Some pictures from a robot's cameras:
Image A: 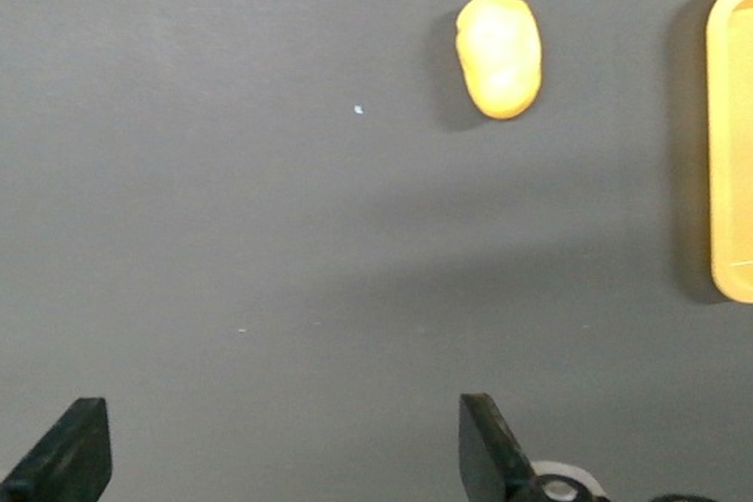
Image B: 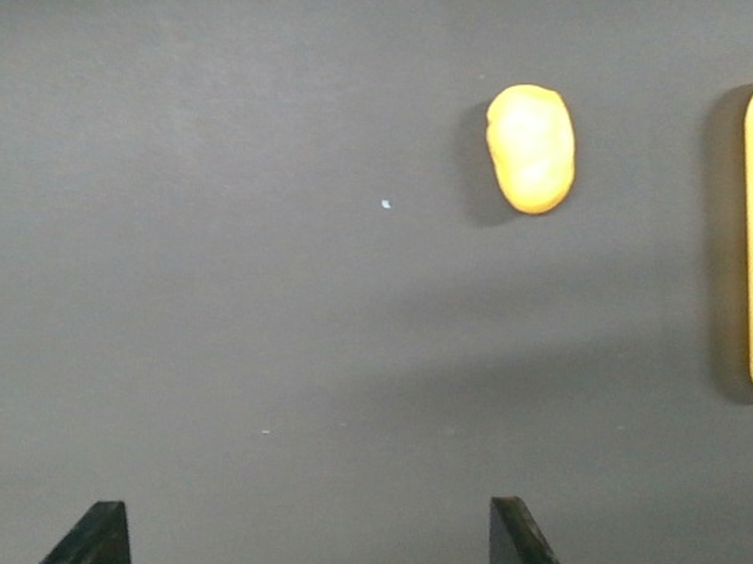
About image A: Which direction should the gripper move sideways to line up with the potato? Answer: Right.
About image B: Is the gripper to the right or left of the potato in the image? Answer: Left.
